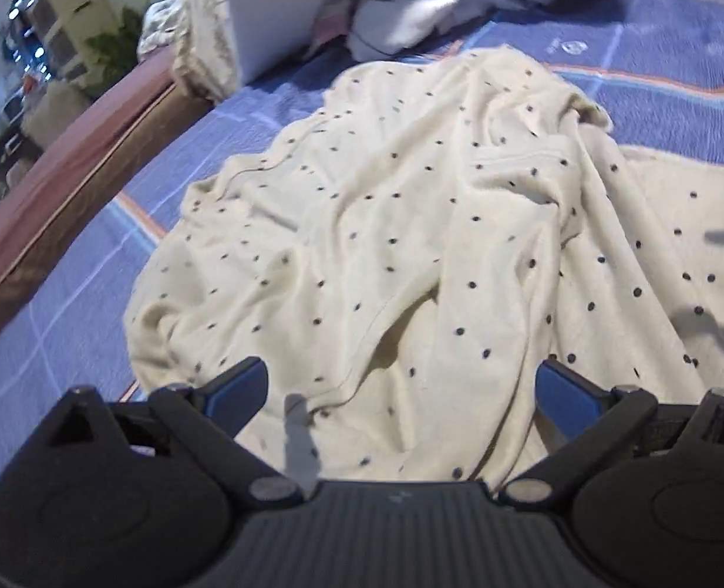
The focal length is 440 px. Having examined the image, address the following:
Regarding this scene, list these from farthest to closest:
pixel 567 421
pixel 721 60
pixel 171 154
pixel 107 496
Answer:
pixel 171 154 > pixel 721 60 > pixel 567 421 > pixel 107 496

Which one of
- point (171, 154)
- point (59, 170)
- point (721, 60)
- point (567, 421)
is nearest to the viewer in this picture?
point (567, 421)

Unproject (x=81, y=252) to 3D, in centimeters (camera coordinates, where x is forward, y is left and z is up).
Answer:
(41.3, 31.3, 3.9)

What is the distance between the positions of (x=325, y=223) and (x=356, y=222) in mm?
18

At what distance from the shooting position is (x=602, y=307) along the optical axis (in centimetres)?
15.9

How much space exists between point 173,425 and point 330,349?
124 millimetres

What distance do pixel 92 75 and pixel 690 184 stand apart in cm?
242.8

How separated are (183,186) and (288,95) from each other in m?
0.144

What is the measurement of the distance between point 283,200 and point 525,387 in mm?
218

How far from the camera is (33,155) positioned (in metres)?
3.216

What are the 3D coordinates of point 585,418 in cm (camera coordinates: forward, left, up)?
(10.5, -6.0, -3.5)

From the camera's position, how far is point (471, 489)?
6.3 cm

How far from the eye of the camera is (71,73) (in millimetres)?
1910

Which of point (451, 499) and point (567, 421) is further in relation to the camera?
point (567, 421)

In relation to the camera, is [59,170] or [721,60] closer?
[721,60]

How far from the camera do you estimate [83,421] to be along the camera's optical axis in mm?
80

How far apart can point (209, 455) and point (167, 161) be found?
18.21 inches

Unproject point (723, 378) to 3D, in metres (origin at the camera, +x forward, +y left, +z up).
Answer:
(0.133, -0.148, -0.039)

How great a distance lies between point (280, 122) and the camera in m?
0.399

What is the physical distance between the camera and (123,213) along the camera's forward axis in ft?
1.371

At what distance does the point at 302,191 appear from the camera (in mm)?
300

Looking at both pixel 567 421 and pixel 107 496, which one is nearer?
pixel 107 496

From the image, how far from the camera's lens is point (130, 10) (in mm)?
1605
